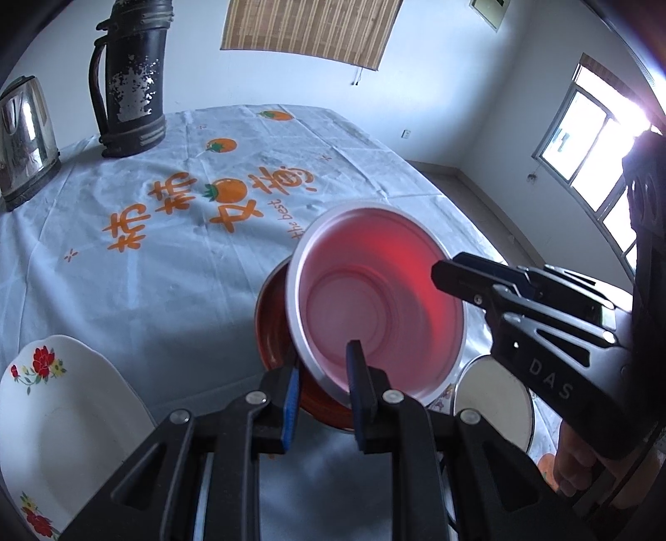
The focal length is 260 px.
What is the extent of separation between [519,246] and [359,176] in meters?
2.94

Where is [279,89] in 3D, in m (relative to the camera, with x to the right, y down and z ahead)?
(-0.306, -1.315, 1.327)

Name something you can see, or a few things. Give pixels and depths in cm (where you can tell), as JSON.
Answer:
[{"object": "white enamel bowl", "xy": [495, 399], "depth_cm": 17.2}, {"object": "pink bowl", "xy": [374, 299], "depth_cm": 17.6}, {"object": "white flowered plate", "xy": [54, 416]}, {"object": "red-orange bowl", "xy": [270, 328], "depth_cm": 13.3}]

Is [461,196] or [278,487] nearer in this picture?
[278,487]

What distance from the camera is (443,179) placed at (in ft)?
8.81

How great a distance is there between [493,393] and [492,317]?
0.431 ft

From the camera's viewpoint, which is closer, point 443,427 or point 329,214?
point 443,427

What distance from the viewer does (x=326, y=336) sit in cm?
16.2

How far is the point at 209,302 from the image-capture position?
192 millimetres

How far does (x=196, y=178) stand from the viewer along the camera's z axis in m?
0.28

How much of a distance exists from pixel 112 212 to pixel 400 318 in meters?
0.33

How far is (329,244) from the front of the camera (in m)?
0.15

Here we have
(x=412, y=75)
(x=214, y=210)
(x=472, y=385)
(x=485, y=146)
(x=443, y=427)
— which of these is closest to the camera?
(x=443, y=427)

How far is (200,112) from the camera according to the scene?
44.4 centimetres

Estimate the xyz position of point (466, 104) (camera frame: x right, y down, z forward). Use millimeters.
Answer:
(1551, -1976, 1947)

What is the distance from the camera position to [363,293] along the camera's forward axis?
0.18m

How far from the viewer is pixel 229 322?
187 millimetres

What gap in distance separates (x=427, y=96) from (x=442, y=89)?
0.22m
